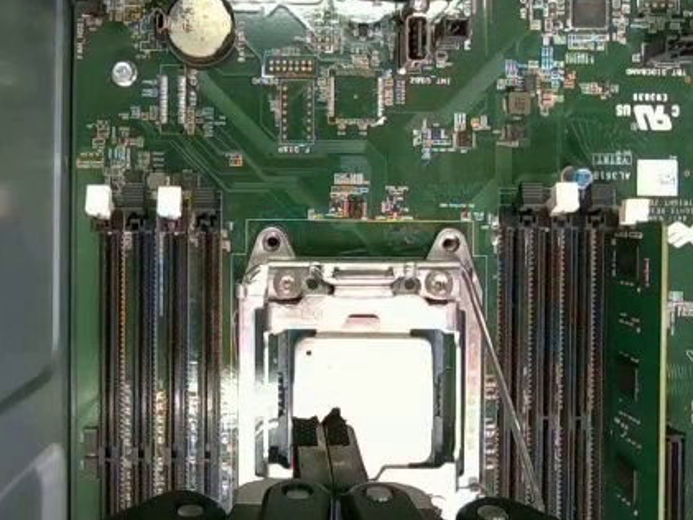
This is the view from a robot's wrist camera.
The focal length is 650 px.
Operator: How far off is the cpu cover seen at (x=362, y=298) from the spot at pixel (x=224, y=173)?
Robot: 5.7 cm
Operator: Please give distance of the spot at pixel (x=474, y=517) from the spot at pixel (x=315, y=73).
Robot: 13.7 cm
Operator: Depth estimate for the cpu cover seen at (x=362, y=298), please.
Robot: 20.0 cm
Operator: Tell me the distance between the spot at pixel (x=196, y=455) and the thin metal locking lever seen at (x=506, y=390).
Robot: 9.8 cm
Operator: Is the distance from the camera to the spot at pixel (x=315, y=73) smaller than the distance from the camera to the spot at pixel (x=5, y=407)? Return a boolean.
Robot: false
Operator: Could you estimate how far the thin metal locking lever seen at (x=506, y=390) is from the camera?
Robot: 21.0 cm
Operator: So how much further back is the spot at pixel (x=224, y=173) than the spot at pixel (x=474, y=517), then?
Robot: 8.7 cm
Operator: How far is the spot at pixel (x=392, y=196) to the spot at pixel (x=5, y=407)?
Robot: 12.4 cm
